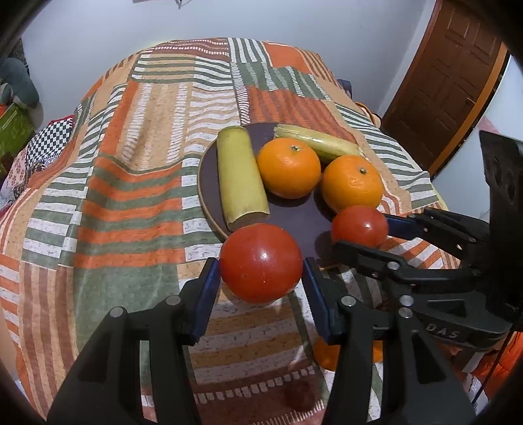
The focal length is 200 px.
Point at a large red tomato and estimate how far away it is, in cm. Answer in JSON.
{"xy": [260, 259], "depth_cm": 9.9}
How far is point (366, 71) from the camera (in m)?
1.29
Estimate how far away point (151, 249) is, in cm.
15.1
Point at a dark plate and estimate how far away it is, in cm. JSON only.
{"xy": [306, 217], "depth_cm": 19.5}
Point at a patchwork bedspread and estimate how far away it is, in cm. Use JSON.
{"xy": [102, 229], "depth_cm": 14.6}
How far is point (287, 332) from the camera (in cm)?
13.0
